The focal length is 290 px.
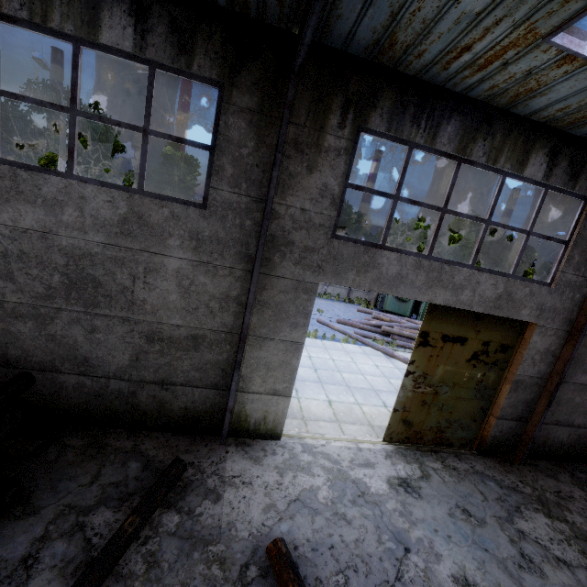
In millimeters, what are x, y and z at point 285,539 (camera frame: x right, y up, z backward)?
(-127, -4008, -4777)

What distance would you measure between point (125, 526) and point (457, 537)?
5749 millimetres

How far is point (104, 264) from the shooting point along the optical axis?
5.31 metres

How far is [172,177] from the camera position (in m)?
22.0

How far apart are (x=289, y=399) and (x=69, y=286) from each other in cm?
488

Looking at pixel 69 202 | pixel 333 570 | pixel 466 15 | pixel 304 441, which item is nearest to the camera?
pixel 466 15

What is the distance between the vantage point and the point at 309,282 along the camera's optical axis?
5.99 meters

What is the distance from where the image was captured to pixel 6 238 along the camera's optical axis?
498 centimetres

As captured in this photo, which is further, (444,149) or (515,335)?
(515,335)

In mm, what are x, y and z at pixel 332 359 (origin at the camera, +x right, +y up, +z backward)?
(1631, -2744, -12281)

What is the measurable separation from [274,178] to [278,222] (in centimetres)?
80

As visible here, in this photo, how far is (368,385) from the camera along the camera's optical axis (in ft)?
35.1

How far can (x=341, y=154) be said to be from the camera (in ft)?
17.9

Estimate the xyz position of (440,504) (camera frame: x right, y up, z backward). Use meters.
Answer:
(3.08, -4.42, -6.14)

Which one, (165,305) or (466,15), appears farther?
(165,305)

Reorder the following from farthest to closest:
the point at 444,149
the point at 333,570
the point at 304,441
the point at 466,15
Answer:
the point at 304,441 → the point at 444,149 → the point at 333,570 → the point at 466,15

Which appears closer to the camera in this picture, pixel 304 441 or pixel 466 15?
pixel 466 15

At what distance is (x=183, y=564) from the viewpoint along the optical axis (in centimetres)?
415

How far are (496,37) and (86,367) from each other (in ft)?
28.6

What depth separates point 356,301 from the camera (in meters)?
23.5

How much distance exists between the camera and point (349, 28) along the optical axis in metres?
4.53

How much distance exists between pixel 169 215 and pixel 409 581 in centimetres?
718

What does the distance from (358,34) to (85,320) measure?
22.2 feet
